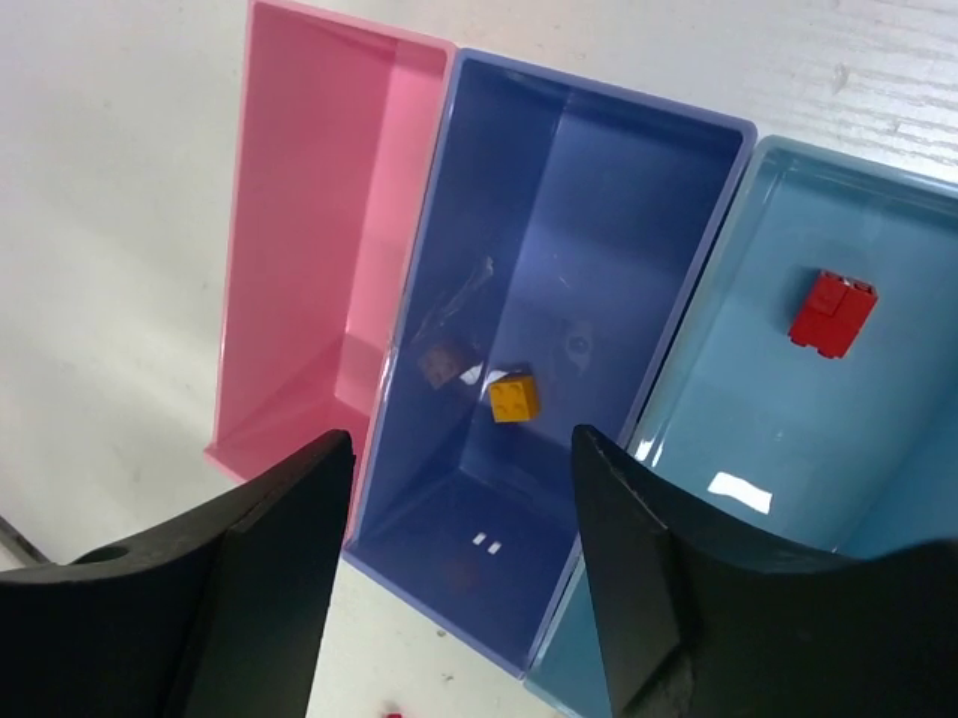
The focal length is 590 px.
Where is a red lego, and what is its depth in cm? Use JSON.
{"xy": [833, 314], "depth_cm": 16.6}
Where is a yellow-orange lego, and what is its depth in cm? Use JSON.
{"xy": [512, 397], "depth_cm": 23.1}
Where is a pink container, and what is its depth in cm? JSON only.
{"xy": [322, 226], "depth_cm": 23.6}
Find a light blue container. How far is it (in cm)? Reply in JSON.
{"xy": [883, 449], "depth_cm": 18.1}
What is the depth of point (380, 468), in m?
0.202
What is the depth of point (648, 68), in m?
0.190
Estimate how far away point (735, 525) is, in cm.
8.3
